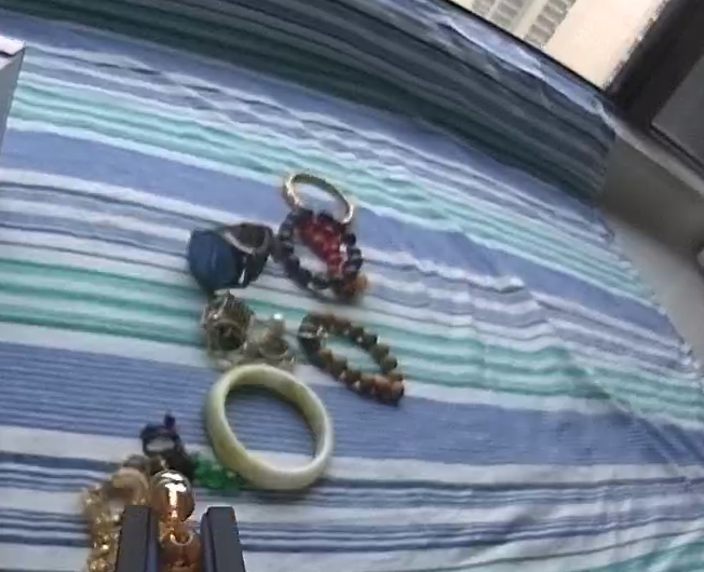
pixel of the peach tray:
Not in the image.
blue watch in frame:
YES.
